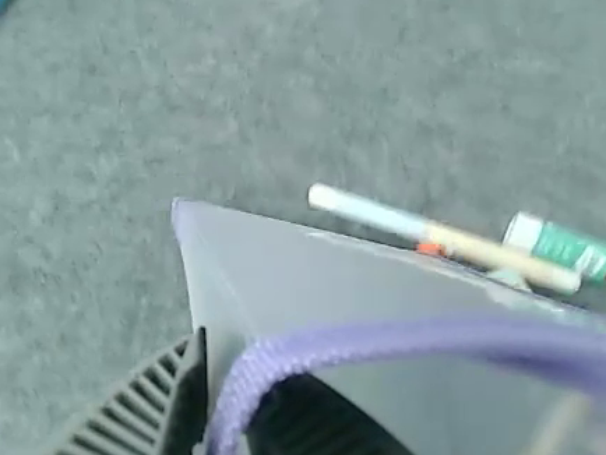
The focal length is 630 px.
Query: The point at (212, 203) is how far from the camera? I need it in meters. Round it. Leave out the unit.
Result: 0.34
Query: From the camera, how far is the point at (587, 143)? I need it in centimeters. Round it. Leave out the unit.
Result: 38
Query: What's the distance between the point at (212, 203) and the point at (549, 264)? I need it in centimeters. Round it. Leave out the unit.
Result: 18
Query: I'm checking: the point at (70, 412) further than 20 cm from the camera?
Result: Yep
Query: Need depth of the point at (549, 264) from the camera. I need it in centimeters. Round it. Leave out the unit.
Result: 33
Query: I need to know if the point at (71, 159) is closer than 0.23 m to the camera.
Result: Nope
